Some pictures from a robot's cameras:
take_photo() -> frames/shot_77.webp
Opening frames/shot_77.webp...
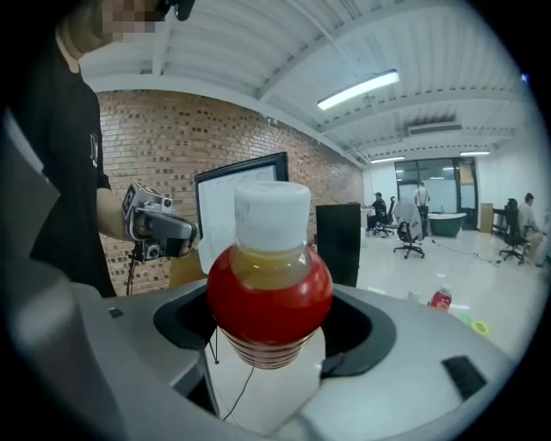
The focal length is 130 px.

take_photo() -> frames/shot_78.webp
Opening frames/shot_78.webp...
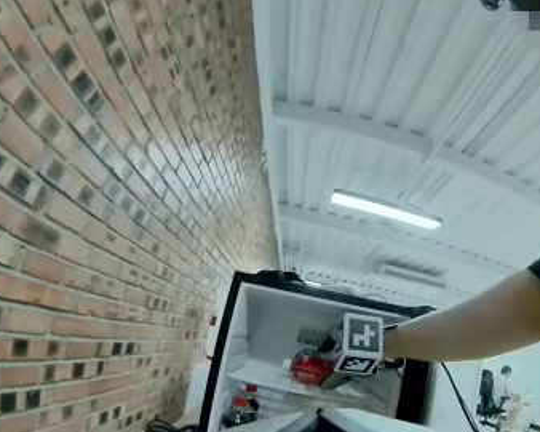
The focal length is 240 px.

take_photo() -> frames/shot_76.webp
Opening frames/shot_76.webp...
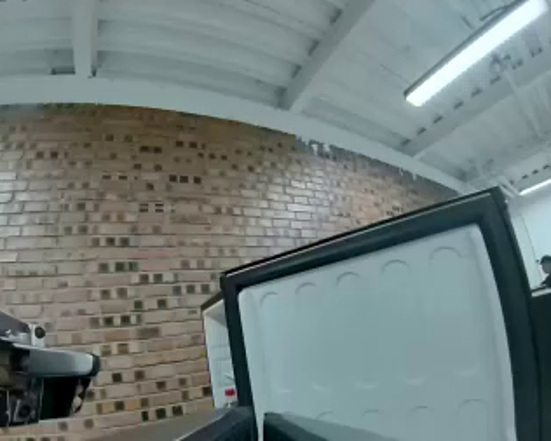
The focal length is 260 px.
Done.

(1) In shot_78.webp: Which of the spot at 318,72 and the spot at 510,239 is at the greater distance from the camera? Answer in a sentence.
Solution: Comparing how far the spot at 318,72 and the spot at 510,239 are from the camera, the farther is the spot at 510,239.
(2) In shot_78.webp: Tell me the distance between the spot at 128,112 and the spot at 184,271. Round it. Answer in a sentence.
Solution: Between the spot at 128,112 and the spot at 184,271, the distance is 72 cm.
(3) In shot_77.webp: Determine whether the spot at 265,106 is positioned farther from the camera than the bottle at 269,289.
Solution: Yes
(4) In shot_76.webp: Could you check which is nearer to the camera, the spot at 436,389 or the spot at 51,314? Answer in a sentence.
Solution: Of the spot at 436,389 and the spot at 51,314, the lower depth value goes to the spot at 436,389.
